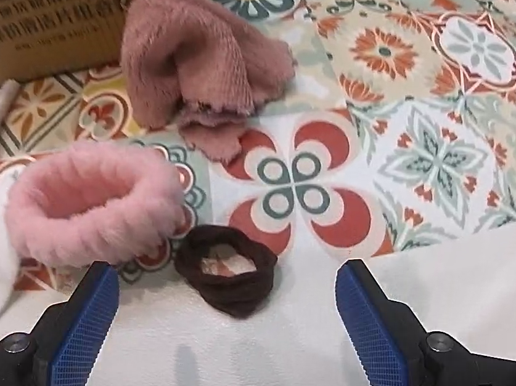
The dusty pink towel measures 8.9 cm across.
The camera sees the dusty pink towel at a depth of 21.4 cm.
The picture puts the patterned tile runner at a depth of 23.6 cm.
